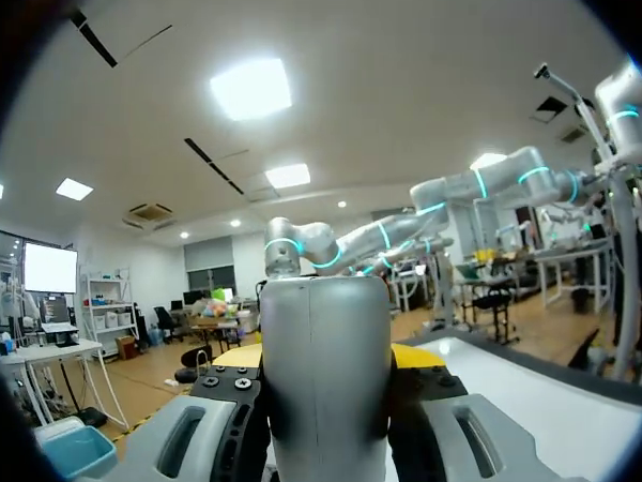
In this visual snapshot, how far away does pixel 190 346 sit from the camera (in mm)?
3659

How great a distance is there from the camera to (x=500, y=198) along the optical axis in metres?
4.276

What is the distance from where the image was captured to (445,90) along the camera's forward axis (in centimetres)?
170.1

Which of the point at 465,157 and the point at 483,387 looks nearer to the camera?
the point at 483,387

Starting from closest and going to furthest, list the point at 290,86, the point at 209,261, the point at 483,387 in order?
the point at 483,387
the point at 290,86
the point at 209,261

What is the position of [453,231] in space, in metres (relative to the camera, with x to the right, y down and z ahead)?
(3.359, -0.257, 5.088)

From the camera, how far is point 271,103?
172.7cm

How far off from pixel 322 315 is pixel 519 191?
6706 millimetres

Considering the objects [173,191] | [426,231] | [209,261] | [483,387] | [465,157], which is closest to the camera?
[483,387]

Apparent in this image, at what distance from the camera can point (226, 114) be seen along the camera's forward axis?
5.873 ft

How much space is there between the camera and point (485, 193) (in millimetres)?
560

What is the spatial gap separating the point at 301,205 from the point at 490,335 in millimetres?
3829

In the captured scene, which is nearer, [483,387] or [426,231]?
[483,387]

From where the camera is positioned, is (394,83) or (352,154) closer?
(394,83)

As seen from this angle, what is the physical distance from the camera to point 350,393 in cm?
6.6

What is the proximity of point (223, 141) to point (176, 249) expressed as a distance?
13.611ft

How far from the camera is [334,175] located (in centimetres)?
354.1

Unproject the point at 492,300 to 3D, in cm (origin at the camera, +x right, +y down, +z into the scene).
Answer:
(188.1, 64.1, 190.6)

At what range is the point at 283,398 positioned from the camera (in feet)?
0.229

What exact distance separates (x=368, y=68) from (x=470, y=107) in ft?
4.622

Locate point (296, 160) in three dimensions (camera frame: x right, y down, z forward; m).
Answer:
(-0.332, -1.092, 2.923)

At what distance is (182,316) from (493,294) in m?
5.892

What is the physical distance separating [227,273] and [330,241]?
16.309ft
